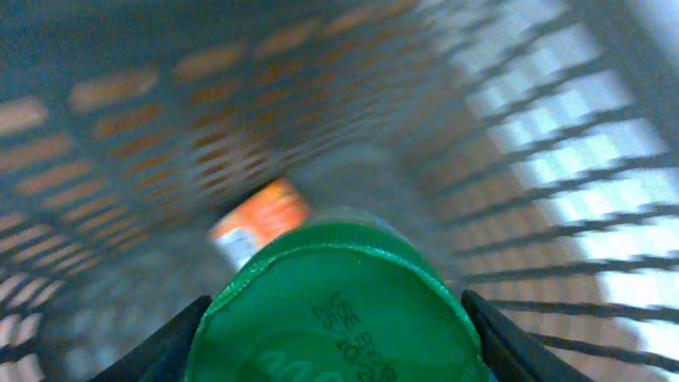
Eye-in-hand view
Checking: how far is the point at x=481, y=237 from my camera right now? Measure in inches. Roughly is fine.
15
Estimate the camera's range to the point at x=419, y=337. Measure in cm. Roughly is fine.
7
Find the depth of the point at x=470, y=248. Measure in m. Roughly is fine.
0.39
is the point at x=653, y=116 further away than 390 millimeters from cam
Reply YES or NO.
NO.
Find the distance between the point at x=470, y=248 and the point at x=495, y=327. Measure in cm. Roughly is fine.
34
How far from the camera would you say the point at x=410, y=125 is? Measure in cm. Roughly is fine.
36
